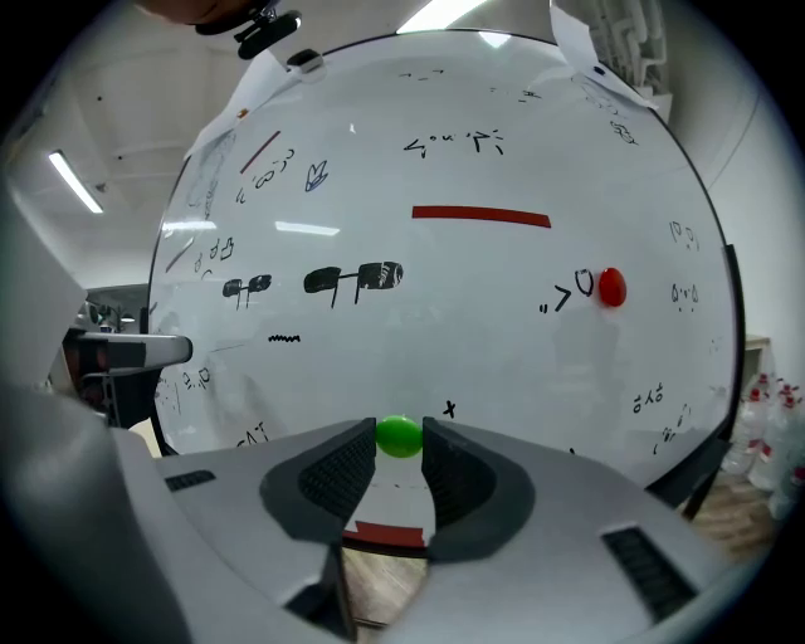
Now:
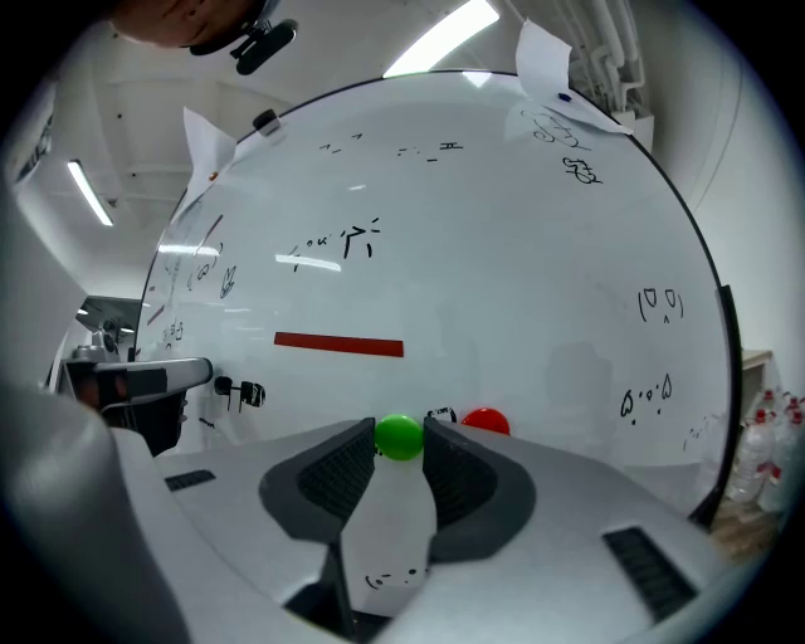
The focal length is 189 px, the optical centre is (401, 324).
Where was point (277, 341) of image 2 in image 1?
[416, 215]
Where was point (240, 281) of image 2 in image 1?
[339, 171]
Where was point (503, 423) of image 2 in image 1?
[621, 280]
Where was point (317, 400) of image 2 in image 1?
[478, 265]
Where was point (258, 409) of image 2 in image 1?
[390, 291]
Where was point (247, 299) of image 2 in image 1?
[356, 185]
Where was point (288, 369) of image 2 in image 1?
[437, 239]
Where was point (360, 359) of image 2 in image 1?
[516, 226]
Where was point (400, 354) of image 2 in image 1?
[548, 225]
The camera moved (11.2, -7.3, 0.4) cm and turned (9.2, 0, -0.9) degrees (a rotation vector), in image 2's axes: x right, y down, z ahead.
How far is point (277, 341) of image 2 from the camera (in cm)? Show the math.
In image 1: (416, 215)
Lens distortion: too large to triangulate
Estimated depth ≈ 13.7 cm
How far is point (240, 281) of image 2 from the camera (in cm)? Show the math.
In image 1: (339, 171)
Lens distortion: too large to triangulate
Estimated depth ≈ 16.1 cm
